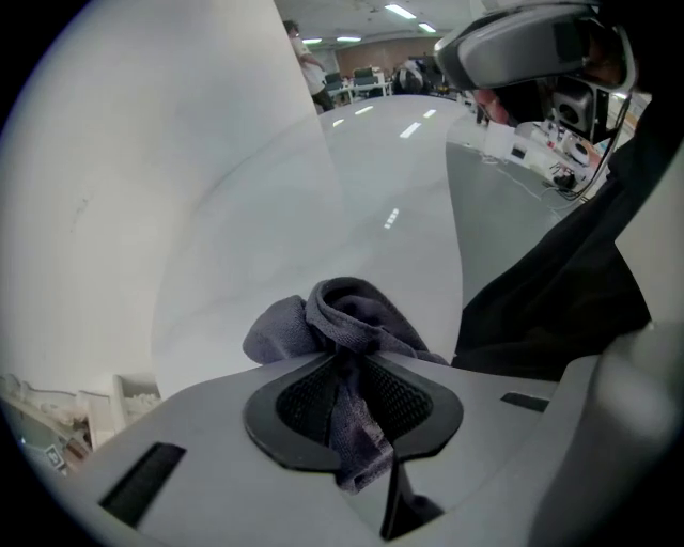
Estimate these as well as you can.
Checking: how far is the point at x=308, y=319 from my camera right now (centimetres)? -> 9.9
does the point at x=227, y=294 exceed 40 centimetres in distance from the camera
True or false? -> False
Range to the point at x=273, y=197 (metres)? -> 0.221
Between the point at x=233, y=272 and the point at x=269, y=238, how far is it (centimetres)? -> 6.0
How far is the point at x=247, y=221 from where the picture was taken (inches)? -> 8.2
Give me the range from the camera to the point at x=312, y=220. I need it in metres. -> 0.188
